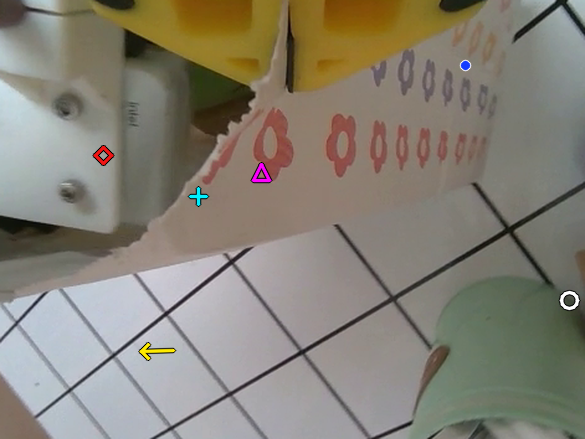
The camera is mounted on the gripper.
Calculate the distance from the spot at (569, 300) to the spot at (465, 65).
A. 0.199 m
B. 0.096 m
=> A
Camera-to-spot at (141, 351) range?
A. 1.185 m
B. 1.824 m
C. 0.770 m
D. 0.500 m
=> D
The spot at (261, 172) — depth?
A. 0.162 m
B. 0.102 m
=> B
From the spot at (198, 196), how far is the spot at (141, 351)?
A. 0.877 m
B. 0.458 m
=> B
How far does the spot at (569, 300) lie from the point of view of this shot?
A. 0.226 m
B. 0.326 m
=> B
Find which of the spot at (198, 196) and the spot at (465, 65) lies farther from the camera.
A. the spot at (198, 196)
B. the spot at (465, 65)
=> B
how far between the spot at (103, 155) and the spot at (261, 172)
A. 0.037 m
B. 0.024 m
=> A
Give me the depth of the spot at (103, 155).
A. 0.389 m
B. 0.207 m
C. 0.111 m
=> C
